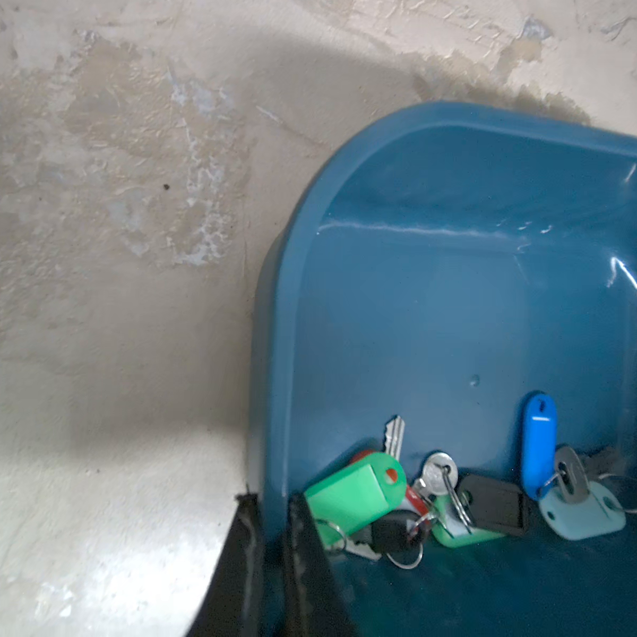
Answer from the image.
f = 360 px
Which sits closer to the frame's left border: the black-tagged key @ (499,502) or the green tag @ (350,498)?
=> the green tag
Pushing the green tag @ (350,498) in a straight line until it touches the black-tagged key @ (499,502): which way does the green tag @ (350,498) travel in the camera's view, left or right?
=> right
